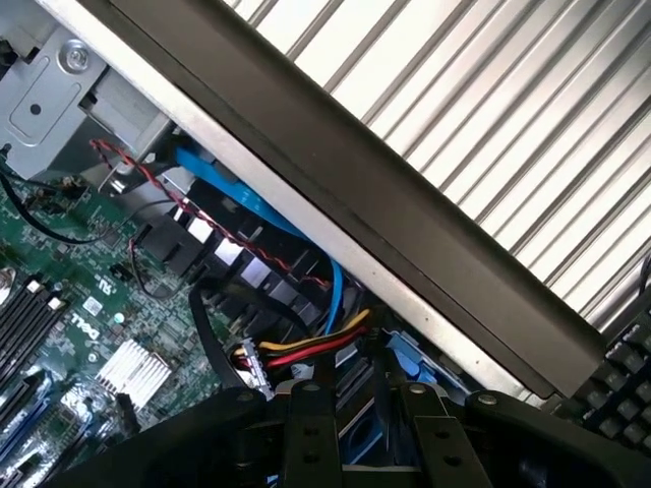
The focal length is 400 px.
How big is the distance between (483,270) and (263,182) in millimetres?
94

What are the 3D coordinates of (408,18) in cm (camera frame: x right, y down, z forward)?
(6.5, -18.0, 31.1)

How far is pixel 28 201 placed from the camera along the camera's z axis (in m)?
0.300

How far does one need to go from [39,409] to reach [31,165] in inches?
8.57

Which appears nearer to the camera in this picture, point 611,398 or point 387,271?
point 387,271

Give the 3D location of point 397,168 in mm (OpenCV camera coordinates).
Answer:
(29, -32, 159)

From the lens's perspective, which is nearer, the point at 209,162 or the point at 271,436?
the point at 271,436

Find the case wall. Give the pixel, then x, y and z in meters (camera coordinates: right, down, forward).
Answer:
(408,234), at (0.033, -0.006, 0.157)

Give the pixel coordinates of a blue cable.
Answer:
(255, 209)

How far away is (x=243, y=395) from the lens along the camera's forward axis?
0.103m

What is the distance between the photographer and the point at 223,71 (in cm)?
15.2

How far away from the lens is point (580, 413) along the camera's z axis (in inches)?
12.21

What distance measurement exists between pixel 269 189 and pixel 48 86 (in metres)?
0.164

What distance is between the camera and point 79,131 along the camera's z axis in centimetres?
22.7

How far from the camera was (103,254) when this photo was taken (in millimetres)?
317

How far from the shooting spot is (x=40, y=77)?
22.3 cm

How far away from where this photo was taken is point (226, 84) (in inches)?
6.00

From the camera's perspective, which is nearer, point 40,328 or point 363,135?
point 363,135

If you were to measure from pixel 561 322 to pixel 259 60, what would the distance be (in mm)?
160
